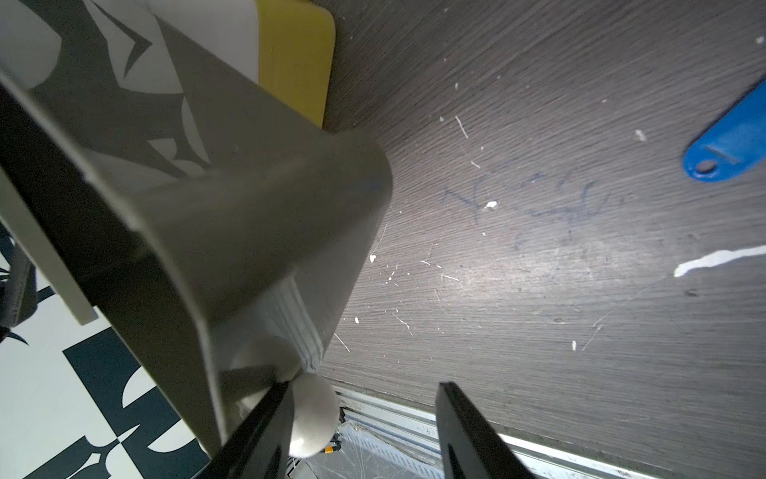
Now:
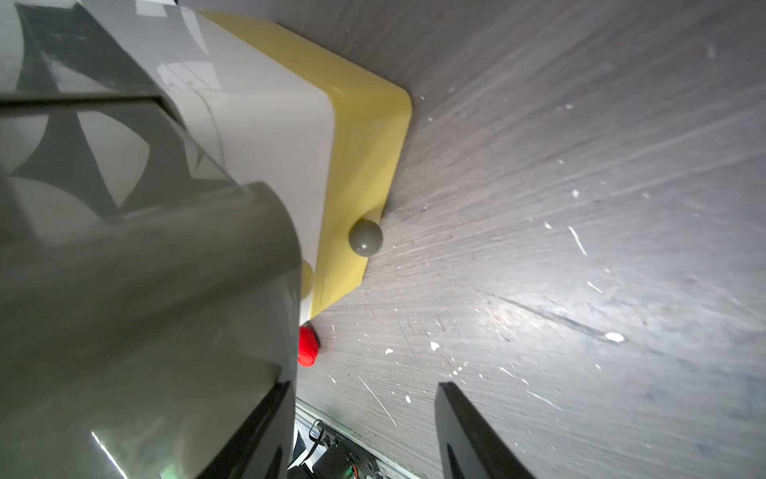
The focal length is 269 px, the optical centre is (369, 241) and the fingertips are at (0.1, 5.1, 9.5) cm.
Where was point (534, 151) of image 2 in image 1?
[426, 54]
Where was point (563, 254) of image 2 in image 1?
[453, 140]
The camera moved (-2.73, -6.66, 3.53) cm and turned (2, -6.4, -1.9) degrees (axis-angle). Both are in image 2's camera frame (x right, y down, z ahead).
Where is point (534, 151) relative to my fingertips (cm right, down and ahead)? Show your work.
Same point in image 1: (426, 54)
Lens distortion: small, but non-square pixels can throw off triangulation
Depth ≈ 15.0 cm
Right of the camera ≈ 9.2 cm
Down from the camera ≈ -4.7 cm
Offset = (right, down, depth) - fingertips = (9.2, -4.7, 15.0) - (0.1, 5.1, 9.5) = (9.1, -9.8, 5.5) cm
Between the fingers? no
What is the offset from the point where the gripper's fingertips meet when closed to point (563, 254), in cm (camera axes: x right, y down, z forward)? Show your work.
Same point in image 1: (453, 140)
Lens distortion: small, but non-square pixels can throw off triangulation
Depth ≈ 15.7 cm
Right of the camera = (x - centre x) × depth / focal length = (563 - 369) × 15.7 / 269 = 11.3 cm
Down from the camera = (y - centre y) × depth / focal length = (254 - 241) × 15.7 / 269 = 0.8 cm
Offset = (right, down, depth) - fingertips = (11.3, 0.8, 15.7) - (0.1, 5.1, 9.5) = (11.2, -4.3, 6.2) cm
Between the fingers? no
